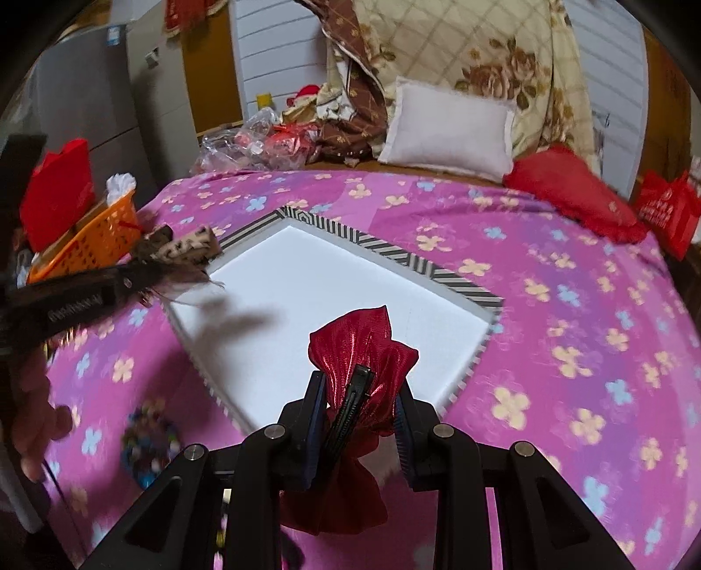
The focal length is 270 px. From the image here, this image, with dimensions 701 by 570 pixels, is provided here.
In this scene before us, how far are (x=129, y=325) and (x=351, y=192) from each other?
44.0 cm

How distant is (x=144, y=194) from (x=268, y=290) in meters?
1.30

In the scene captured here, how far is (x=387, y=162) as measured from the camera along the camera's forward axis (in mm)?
720

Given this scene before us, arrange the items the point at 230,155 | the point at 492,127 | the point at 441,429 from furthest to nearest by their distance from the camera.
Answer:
the point at 230,155
the point at 492,127
the point at 441,429

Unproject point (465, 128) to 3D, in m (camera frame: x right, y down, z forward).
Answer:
(0.339, -0.551, 0.623)

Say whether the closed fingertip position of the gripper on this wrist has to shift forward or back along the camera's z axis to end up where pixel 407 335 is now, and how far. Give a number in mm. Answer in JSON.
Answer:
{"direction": "forward", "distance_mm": 118}

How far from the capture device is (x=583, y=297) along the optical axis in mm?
268

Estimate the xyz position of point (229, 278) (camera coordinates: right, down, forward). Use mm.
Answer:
(-159, -43, 322)

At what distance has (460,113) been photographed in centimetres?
62.7

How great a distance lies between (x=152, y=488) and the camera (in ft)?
0.15

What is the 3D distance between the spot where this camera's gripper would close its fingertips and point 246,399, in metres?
0.13

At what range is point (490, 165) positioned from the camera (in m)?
0.62

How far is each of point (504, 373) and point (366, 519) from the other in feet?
0.61

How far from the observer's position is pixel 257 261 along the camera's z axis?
34.1 centimetres

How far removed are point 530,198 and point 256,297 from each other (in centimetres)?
55.6

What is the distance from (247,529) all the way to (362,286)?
26.7cm

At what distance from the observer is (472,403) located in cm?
19.7

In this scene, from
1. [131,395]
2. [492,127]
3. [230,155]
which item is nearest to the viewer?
[131,395]

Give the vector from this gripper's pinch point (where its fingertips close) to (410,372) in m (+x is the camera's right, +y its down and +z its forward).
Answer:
(0.048, 0.015, 0.091)

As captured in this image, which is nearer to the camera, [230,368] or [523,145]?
[230,368]

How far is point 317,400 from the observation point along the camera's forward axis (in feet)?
0.30

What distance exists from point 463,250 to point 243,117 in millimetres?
1196

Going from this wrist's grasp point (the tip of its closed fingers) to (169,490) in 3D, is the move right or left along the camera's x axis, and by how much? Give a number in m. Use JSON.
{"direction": "left", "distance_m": 0.049}

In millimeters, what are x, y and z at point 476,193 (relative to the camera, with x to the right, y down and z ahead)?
(236, -226, 442)

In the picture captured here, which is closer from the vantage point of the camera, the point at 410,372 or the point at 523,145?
the point at 410,372

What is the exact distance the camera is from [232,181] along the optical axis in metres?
0.63

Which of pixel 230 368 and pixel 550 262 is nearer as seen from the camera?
pixel 230 368
